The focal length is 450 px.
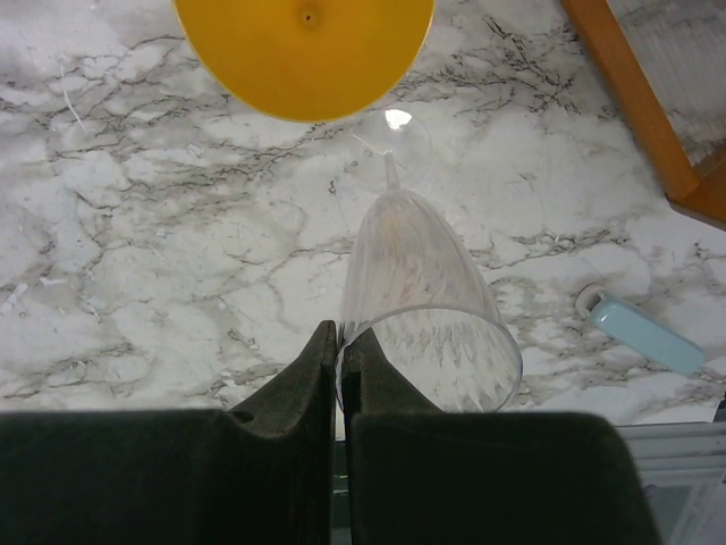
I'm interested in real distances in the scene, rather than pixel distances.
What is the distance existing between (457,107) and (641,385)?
0.33 metres

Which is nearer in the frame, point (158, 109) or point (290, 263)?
point (158, 109)

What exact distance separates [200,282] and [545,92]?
29.1 centimetres

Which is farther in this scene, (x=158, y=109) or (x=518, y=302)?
(x=518, y=302)

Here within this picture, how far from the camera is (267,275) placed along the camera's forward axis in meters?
0.35

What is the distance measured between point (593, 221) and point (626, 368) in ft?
0.53

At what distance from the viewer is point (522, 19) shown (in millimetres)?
291

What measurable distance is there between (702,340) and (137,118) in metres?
0.52

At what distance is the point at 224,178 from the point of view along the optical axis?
0.32 metres

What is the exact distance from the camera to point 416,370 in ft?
0.51

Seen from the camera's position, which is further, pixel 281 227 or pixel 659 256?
pixel 659 256

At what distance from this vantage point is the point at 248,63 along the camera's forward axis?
6.17 inches

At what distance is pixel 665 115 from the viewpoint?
0.995 ft

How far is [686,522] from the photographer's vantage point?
20.66 inches

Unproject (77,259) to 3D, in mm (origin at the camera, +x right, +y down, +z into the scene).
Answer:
(-216, -11, 333)

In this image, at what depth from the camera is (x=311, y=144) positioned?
0.31 meters

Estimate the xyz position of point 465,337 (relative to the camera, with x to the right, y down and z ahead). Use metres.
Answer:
(0.035, 0.022, 0.155)

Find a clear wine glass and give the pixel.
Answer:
(422,284)
